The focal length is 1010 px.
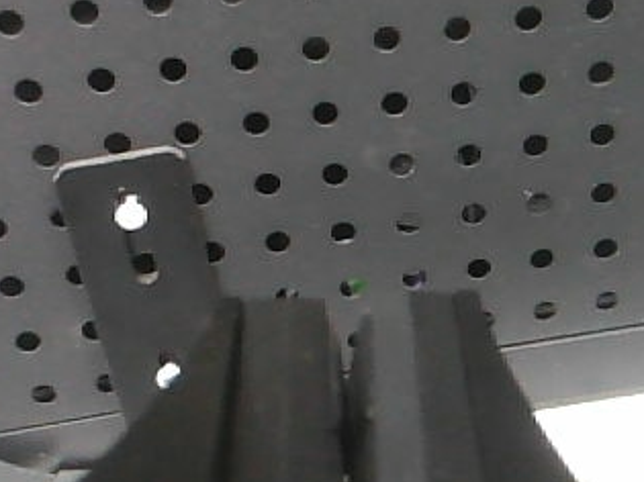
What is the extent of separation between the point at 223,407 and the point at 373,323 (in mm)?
19

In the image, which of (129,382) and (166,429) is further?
(129,382)

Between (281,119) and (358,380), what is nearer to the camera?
(358,380)

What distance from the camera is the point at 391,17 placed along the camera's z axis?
215 millimetres

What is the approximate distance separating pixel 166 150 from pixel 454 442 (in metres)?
0.154

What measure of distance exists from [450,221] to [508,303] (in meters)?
0.029

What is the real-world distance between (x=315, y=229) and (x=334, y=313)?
0.026 meters

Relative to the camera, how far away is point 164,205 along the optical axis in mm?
234

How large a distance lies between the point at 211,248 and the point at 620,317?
0.347 ft

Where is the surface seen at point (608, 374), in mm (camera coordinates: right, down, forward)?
(76, 35, 272)

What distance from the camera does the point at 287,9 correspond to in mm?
213

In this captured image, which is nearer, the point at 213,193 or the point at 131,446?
the point at 131,446

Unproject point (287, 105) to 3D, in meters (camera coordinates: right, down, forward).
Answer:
(-0.008, -0.030, 0.225)

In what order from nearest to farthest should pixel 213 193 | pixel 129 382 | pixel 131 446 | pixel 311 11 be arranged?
pixel 131 446 < pixel 311 11 < pixel 213 193 < pixel 129 382

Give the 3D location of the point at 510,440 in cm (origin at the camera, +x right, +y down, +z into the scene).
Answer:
(1.6, 1.6, 8.7)

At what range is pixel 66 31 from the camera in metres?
0.213

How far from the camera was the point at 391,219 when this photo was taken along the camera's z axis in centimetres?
24.2

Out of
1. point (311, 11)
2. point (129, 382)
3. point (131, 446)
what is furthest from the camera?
point (129, 382)

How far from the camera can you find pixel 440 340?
99 millimetres

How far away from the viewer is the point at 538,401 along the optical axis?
0.909ft

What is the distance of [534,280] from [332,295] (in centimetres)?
5.1

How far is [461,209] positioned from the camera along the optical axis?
0.242 meters

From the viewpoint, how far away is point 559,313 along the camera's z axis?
0.852ft
